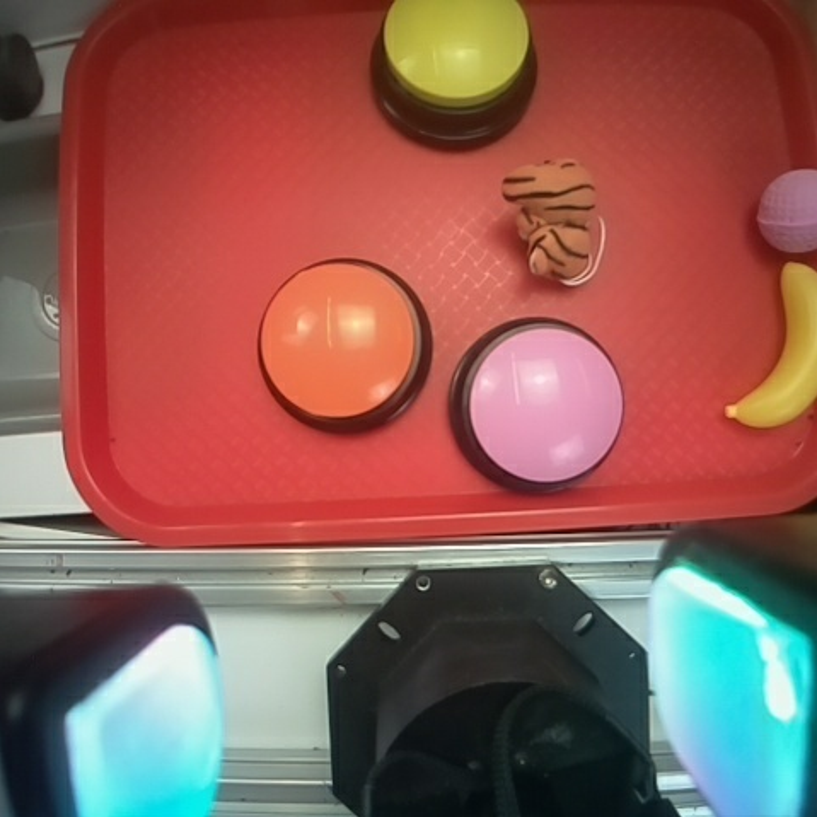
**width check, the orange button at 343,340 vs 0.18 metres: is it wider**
no

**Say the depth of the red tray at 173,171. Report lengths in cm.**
29.3 centimetres

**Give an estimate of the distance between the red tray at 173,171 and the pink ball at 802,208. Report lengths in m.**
0.321 metres

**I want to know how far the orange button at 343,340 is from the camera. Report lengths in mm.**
260 millimetres

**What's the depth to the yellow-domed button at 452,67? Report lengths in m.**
0.259 metres

